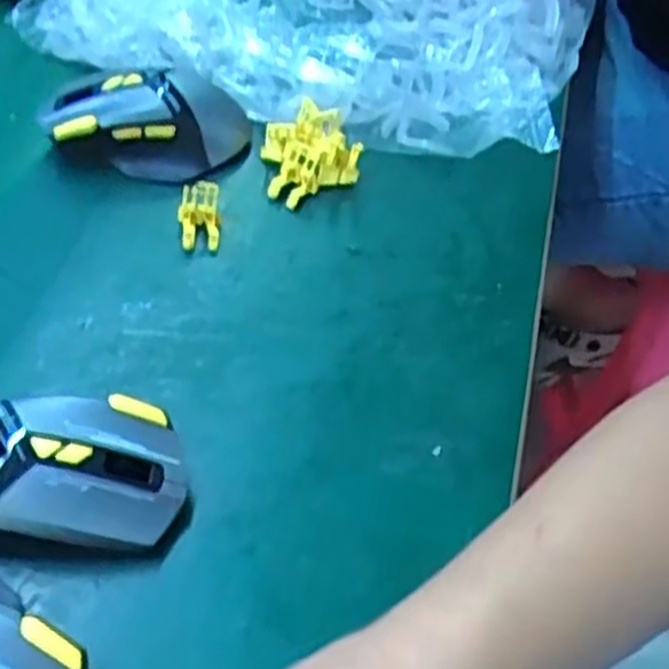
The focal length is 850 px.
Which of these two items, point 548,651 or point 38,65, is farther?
point 38,65

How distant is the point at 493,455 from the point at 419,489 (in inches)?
1.61

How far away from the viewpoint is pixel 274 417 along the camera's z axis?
407 mm

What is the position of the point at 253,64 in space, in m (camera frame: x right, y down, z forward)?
(-0.053, -0.177, 0.550)

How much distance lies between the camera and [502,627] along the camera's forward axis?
0.303m

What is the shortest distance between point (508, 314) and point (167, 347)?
17.9 cm

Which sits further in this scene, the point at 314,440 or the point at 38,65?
the point at 38,65

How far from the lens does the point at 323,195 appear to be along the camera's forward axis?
503 millimetres

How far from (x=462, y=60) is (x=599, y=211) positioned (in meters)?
0.232

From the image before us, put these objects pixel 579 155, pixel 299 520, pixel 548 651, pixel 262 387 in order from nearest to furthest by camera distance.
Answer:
pixel 548 651 → pixel 299 520 → pixel 262 387 → pixel 579 155

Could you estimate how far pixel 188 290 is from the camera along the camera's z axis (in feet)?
1.467

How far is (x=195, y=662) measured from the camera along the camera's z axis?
34.2cm

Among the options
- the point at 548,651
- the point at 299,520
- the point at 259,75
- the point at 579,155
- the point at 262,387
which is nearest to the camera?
the point at 548,651

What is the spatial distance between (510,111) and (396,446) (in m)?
0.233

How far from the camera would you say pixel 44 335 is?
42.1 cm

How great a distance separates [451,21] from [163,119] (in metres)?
0.249

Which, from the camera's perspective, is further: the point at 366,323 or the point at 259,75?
the point at 259,75

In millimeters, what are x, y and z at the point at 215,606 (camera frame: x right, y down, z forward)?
(-49, 113, 354)

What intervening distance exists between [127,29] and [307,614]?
39.9 cm

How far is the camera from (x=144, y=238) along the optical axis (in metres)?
0.462

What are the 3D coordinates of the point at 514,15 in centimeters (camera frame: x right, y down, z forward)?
(12.9, -22.8, 60.0)

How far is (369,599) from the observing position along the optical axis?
1.163ft

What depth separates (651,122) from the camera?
2.444 feet
